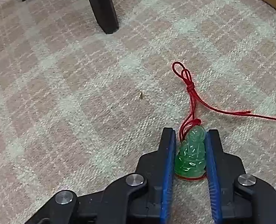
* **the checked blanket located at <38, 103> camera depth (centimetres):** 14.0
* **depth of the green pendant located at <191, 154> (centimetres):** 11.4
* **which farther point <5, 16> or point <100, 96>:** point <5, 16>
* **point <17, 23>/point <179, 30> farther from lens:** point <17, 23>
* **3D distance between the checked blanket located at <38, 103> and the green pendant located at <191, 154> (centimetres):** 9.9
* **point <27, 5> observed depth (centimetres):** 18.2
